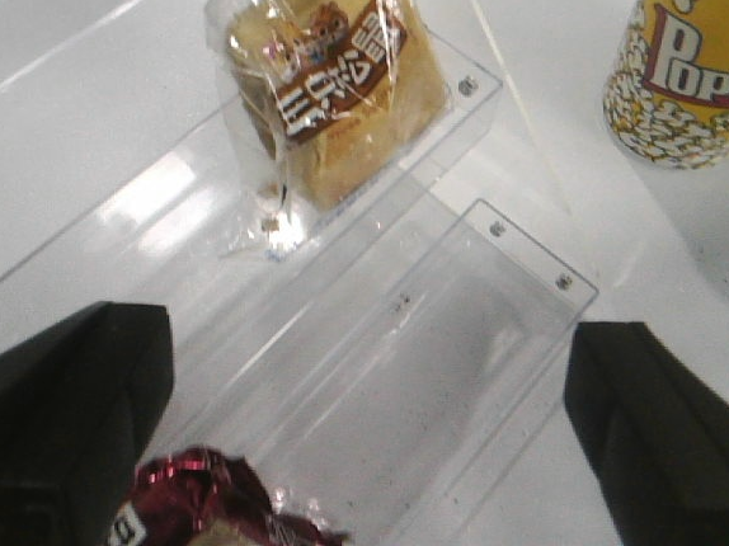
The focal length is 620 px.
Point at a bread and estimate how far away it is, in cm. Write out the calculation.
Position in the image: (335, 146)
Opposite edges: (256, 127), (421, 20)
Size in pixels = √((421 − 256)² + (127 − 20)²) = 197 px
Actual size ≈ 7.3 cm
Distance = focal length × actual size ÷ size in pixels = 620 × 7.3 ÷ 197 = 23.0 cm
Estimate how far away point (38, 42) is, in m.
0.441
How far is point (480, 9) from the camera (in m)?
0.452
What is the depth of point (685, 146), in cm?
36.4
